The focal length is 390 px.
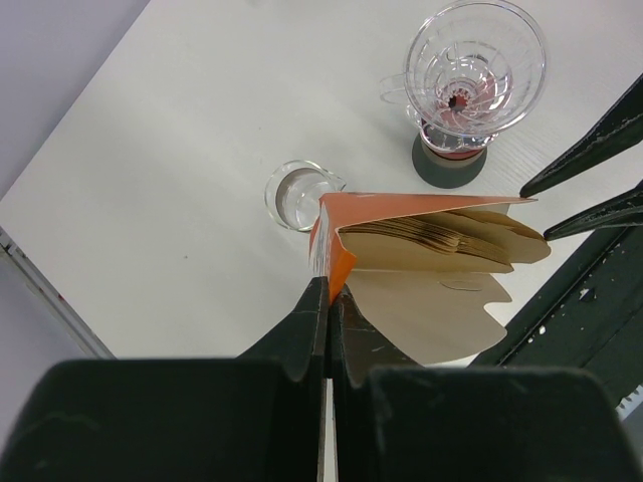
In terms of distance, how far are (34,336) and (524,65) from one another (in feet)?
2.421

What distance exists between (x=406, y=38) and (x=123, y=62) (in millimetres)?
438

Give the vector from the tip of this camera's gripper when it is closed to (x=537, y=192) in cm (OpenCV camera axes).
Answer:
(10.9, -4.5, 5.5)

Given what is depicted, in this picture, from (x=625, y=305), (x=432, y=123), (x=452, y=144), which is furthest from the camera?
(x=625, y=305)

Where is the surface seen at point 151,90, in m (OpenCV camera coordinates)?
(-0.270, -0.232, 0.600)

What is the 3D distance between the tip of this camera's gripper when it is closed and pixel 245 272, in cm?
41.7

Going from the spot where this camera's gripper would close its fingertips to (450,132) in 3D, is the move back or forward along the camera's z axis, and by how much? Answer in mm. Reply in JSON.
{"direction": "forward", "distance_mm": 150}

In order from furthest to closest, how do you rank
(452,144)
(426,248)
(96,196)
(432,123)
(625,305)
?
(96,196), (625,305), (452,144), (432,123), (426,248)

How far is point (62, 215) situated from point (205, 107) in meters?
0.292

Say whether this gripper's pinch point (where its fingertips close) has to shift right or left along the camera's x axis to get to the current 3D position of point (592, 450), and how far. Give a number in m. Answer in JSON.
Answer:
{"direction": "right", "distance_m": 0.019}

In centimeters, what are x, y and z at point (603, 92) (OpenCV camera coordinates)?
(33.1, -17.8, 46.5)

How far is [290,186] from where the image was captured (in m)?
0.453

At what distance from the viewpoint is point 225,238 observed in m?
0.559

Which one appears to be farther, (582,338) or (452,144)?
(582,338)

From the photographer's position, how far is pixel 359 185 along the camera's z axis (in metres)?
0.523

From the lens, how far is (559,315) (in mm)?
460

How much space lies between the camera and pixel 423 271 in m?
0.211

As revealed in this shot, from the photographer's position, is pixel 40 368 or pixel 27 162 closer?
pixel 40 368

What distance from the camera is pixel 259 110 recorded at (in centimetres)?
56.0

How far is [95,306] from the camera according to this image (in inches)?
23.62

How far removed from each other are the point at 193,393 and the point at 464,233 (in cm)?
19.3

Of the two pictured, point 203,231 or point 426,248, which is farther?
point 203,231

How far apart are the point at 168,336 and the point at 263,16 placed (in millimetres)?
487

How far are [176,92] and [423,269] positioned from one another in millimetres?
530

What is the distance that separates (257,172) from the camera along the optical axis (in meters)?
0.555

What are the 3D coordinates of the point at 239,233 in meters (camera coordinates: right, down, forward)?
(-0.123, -0.012, 0.555)

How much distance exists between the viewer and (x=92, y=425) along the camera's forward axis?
0.031 metres
